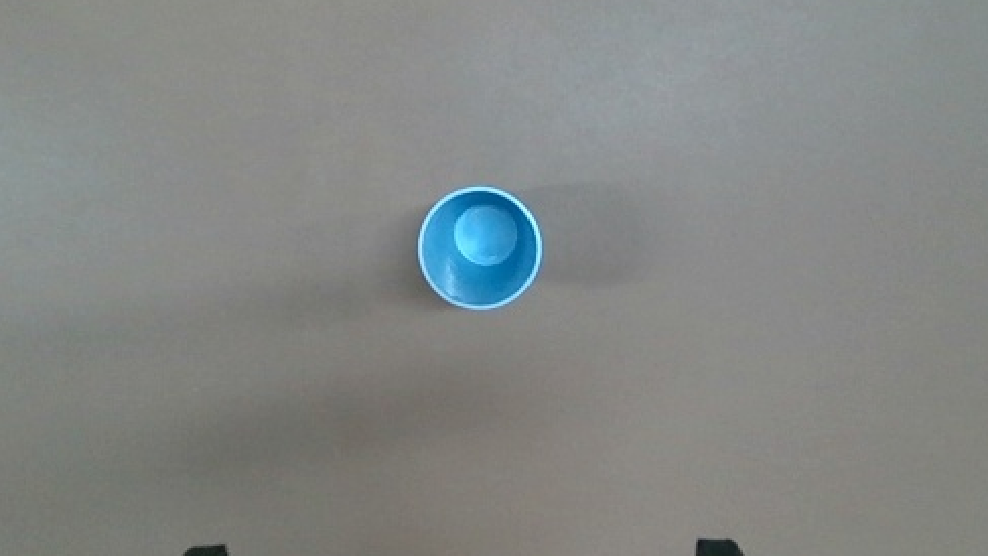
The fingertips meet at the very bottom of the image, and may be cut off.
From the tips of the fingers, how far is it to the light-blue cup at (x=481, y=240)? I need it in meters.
0.438 m.
